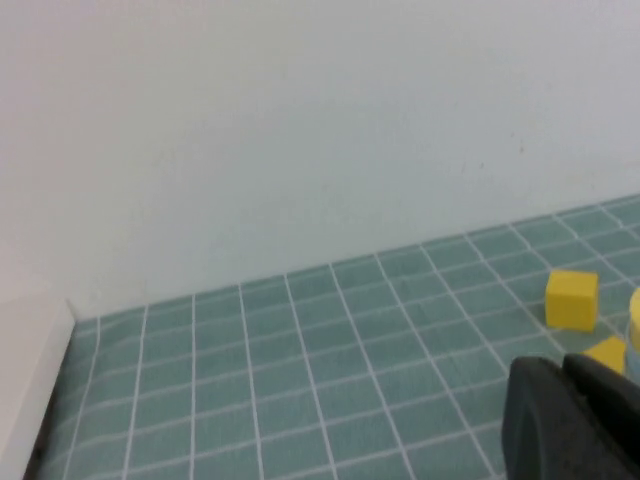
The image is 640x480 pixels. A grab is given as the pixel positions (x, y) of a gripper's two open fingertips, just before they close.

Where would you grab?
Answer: [[535, 307], [609, 315]]

